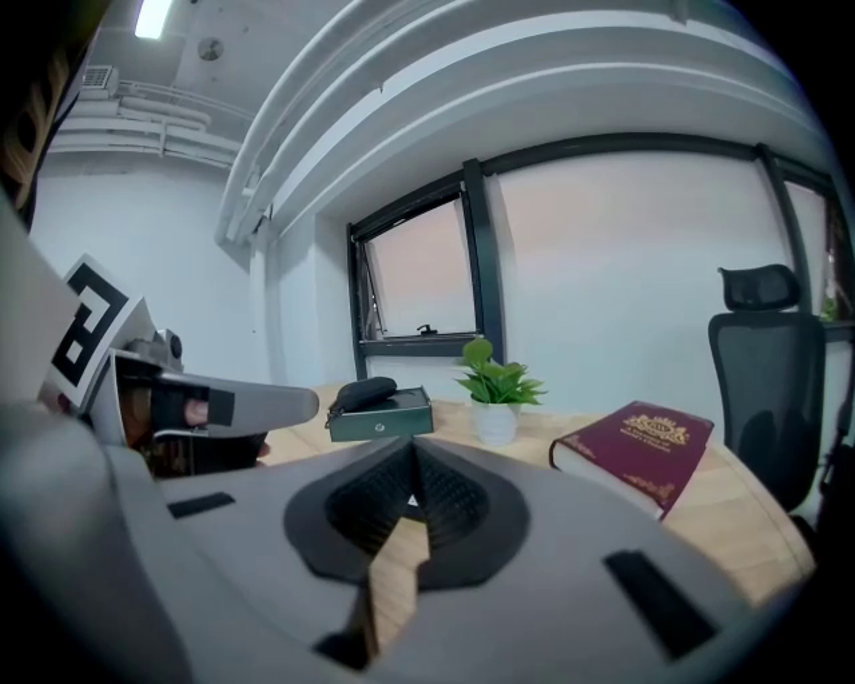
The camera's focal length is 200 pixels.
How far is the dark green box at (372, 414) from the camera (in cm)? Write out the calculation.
True span ≈ 22.8 cm
Edges: (331, 419), (431, 409)
Span in the image = sqrt((431 - 331)^2 + (419 - 409)^2) = 100 px
Depth = focal length * true span / span in the image = 200 * 22.8 / 100 = 45.6 cm
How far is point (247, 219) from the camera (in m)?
1.123
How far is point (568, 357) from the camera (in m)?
0.731
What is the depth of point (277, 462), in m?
0.330
